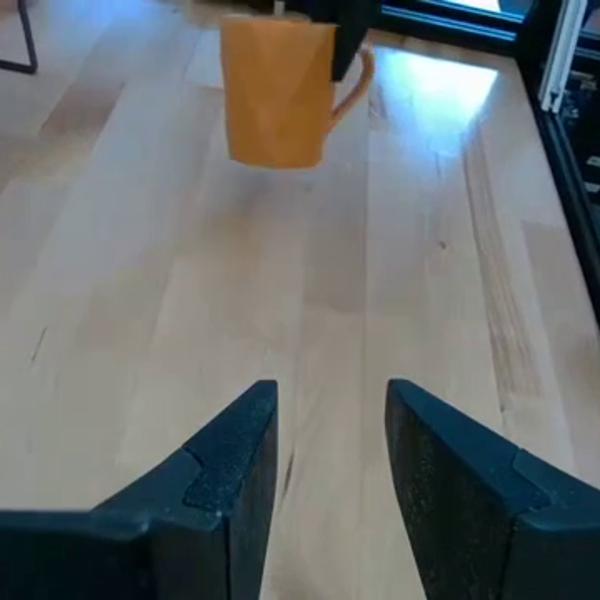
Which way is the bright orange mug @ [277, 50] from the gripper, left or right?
Left
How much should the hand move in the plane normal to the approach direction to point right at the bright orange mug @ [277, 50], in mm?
Left 13 mm, up 92 mm
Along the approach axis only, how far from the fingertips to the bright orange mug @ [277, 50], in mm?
291 mm
